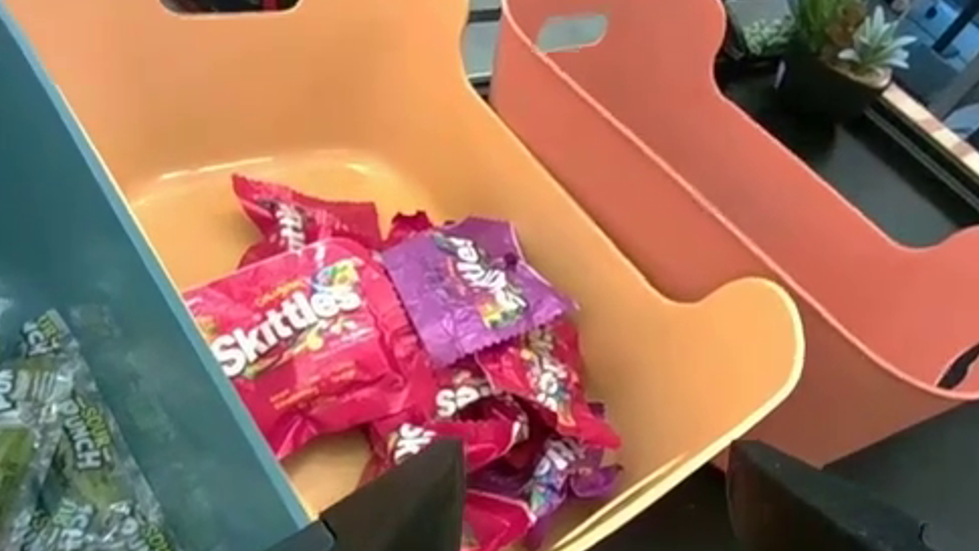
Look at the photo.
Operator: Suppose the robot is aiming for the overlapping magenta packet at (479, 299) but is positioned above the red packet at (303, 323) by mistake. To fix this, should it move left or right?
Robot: Right
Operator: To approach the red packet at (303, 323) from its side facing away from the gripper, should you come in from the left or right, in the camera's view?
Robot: Left
